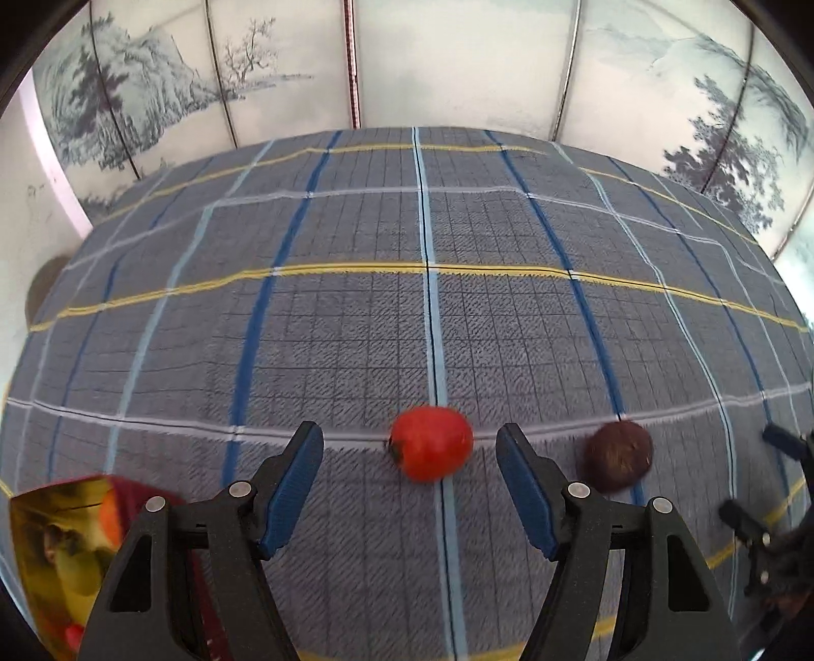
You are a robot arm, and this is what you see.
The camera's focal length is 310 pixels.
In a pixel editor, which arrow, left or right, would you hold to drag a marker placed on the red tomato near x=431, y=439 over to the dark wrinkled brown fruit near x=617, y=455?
Right.
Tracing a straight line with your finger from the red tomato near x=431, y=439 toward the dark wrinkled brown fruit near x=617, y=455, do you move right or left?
Right.
